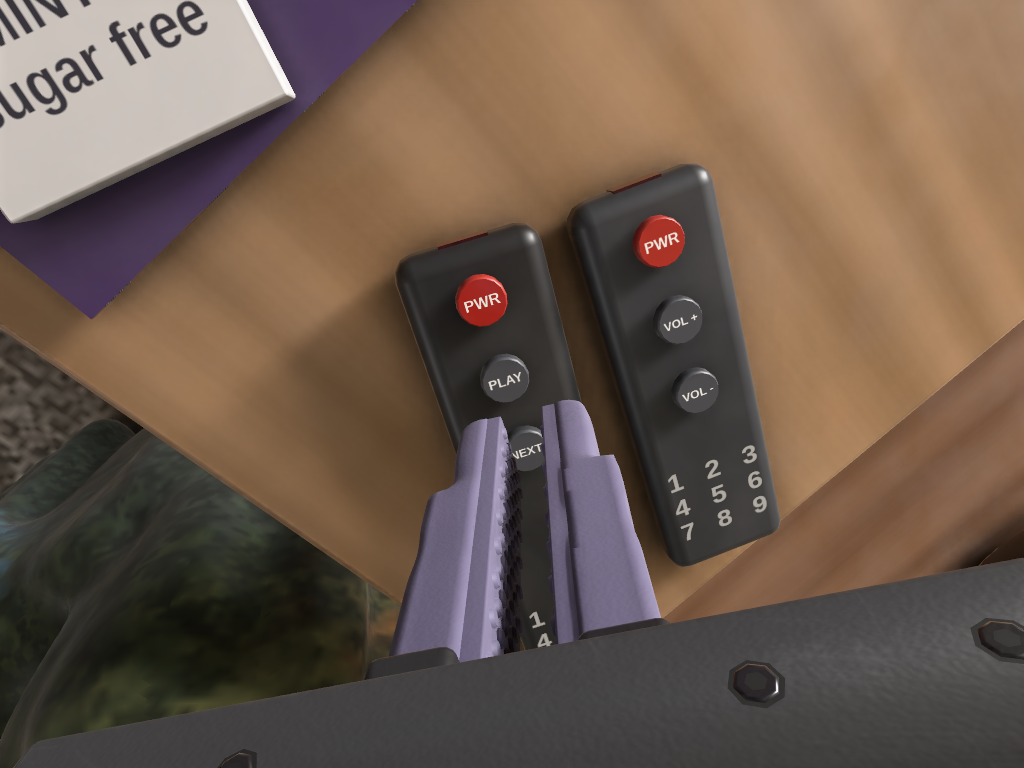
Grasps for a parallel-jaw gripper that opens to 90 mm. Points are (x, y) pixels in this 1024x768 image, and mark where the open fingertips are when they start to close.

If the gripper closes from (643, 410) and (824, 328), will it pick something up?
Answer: No

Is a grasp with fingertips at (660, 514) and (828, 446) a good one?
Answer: No

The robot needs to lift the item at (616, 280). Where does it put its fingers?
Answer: [[588, 413], [764, 345]]

